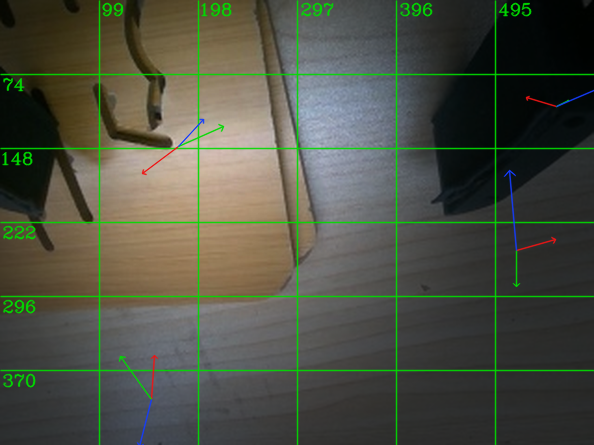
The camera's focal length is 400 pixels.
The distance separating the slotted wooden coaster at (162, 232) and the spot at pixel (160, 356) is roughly 58 mm.
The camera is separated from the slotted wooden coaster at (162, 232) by 107 mm.
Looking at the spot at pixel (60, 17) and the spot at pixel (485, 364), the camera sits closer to the spot at pixel (60, 17).
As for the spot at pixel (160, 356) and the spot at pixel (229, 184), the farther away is the spot at pixel (160, 356).
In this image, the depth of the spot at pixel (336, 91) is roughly 97 mm.
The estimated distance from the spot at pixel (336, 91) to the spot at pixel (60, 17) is 63 mm.
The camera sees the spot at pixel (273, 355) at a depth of 138 mm.
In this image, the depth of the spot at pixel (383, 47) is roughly 92 mm.
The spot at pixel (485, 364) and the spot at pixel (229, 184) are 104 mm apart.
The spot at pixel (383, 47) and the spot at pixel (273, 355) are 101 mm apart.
